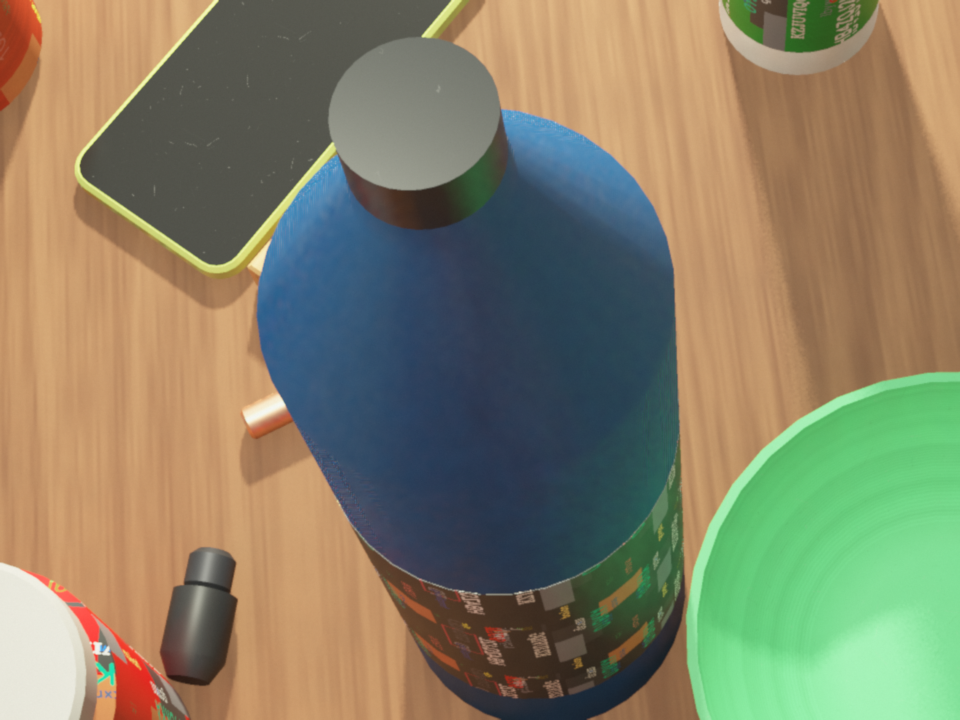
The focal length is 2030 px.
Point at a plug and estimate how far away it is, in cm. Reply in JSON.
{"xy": [200, 619], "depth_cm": 62.5}
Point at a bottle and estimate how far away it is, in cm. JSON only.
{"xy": [488, 382], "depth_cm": 38.9}
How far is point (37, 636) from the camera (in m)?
0.524
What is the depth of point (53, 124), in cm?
72.0
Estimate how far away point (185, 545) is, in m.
0.656
